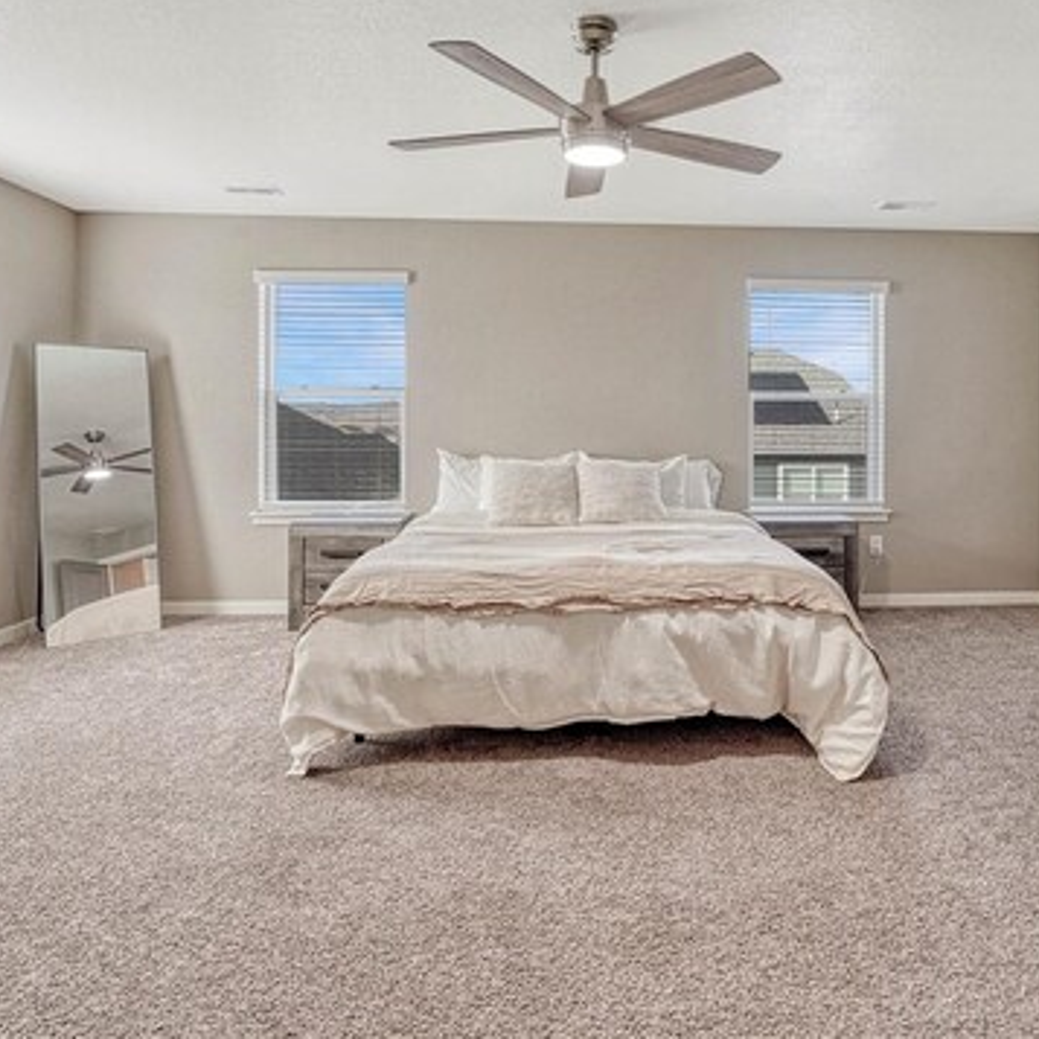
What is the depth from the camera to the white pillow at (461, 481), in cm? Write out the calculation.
Edges: (457, 452), (457, 513)
Real size across the view ≈ 37.0 cm
Size in the image = 513 − 452 = 61 px
Focal length ≈ 850 px
Distance from the camera = focal length × real size / size in the image = 850 × 37.0 / 61 = 515.6 cm
